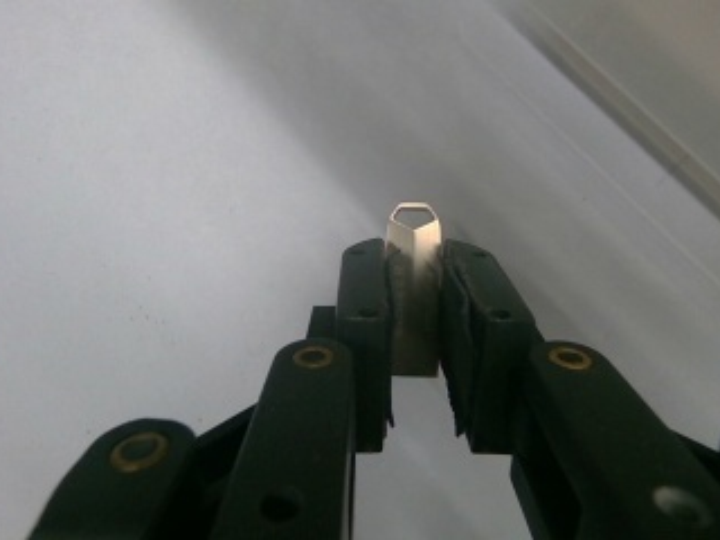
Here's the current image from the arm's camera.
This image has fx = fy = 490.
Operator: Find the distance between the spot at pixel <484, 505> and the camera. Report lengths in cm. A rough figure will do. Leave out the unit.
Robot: 12
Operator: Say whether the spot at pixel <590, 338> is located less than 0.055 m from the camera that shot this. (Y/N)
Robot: N
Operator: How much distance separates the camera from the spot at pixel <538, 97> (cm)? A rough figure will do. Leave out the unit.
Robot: 14
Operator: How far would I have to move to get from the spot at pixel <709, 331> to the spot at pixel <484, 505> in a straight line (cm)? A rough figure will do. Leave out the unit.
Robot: 8
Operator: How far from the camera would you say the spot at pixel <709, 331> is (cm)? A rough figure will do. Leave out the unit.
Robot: 13
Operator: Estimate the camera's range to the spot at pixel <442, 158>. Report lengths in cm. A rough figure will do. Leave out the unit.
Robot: 14
